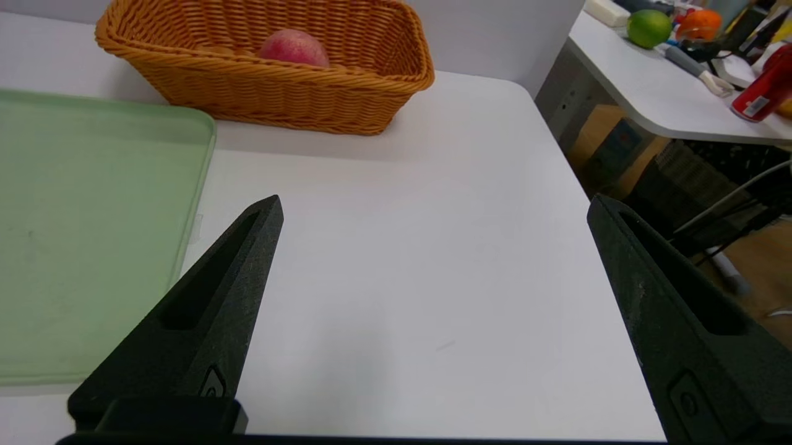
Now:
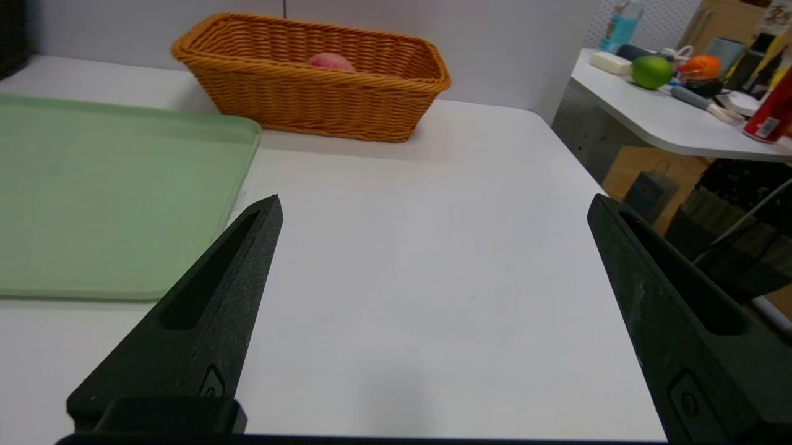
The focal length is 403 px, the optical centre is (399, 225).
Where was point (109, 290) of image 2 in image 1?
[54, 366]
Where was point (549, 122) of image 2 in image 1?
[536, 95]
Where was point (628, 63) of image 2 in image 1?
[626, 14]
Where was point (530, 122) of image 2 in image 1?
[516, 100]
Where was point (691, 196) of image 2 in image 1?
[667, 148]
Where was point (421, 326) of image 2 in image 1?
[393, 386]
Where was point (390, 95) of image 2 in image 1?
[364, 94]
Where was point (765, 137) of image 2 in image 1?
[751, 116]
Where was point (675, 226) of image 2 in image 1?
[646, 177]
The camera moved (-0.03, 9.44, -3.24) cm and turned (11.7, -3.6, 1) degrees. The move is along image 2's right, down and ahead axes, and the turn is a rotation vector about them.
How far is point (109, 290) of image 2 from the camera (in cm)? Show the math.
Same point in image 1: (54, 366)
Lens distortion: small
Without the rotation = (54, 366) rotated by (-11.7, 3.6, -1) degrees = (68, 463)
Parallax in y = 463 - 290 = 173 px
Pixels from centre = 463 - 225 = 238 px
Depth = (focal length * move down - pixels from centre * move ahead) / parallax = (403 * 9.44 - 238 * (-3.24)) / 173 = (3804.32 - (-771.12)) / 173 = 4575.44 / 173 = 26.4 cm
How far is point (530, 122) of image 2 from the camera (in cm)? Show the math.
Same point in image 1: (516, 100)
Lens distortion: small
Without the rotation = (516, 100) rotated by (-11.7, 3.6, -1) degrees = (537, 182)
Parallax in y = 182 - 122 = 60 px
Pixels from centre = 182 - 225 = -43 px
Depth = (focal length * move down - pixels from centre * move ahead) / parallax = (403 * 9.44 - (-43) * (-3.24)) / 60 = (3804.32 - 139.32) / 60 = 3665 / 60 = 61.1 cm
